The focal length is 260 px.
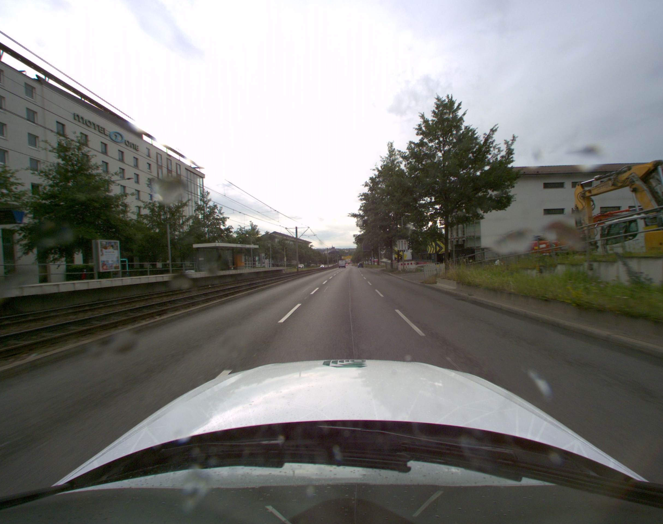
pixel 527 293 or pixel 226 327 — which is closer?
pixel 226 327

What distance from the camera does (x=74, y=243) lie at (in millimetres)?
23375

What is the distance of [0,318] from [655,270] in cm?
2034

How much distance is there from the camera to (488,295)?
9653 millimetres

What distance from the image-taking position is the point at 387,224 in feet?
129

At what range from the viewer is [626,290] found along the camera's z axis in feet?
17.6

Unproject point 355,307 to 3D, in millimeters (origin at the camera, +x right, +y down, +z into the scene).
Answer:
(807, 1464, 8625)

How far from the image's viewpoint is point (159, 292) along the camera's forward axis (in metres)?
16.8

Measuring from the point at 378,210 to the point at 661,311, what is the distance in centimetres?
3043

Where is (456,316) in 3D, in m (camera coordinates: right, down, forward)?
(3.38, 1.45, 7.03)

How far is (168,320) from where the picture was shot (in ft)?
23.1

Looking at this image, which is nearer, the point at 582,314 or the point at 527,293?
the point at 582,314

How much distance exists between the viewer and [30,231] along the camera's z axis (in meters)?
23.8

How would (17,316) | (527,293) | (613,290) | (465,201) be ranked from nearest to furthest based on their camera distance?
(613,290), (527,293), (17,316), (465,201)

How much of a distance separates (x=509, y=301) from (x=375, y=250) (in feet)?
186

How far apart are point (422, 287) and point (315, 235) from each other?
94.0 ft

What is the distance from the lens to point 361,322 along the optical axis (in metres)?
6.59

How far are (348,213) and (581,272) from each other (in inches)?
1453

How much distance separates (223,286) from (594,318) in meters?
20.6

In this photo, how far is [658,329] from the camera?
4.33 m

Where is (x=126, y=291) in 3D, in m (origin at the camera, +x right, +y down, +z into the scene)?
(-11.90, 1.67, 15.85)

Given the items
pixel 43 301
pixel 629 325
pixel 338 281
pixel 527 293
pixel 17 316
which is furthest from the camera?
pixel 338 281
